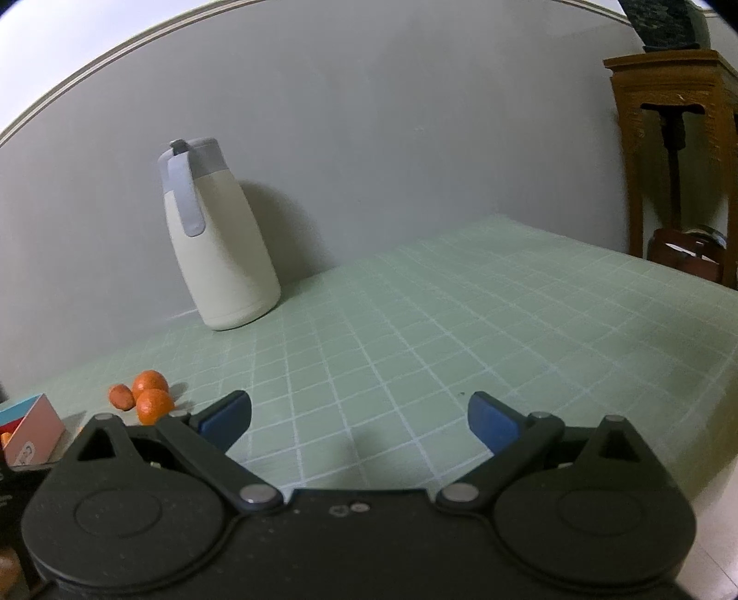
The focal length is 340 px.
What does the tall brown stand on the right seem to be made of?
Carved wood
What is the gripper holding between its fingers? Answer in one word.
Nothing
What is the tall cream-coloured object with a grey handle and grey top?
It is a jug or thermos-style pitcher.
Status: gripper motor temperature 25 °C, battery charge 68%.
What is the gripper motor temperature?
25 °C
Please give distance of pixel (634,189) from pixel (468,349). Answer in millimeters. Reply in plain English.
Looks like 762 millimetres.
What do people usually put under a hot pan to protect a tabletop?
A trivet or heat-proof mat
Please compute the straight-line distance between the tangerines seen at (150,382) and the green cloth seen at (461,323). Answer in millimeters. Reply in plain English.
The distance is about 311 millimetres.
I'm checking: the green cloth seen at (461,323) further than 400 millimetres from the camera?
no
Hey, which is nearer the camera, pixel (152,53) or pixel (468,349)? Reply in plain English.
It looks like pixel (468,349) is nearer.
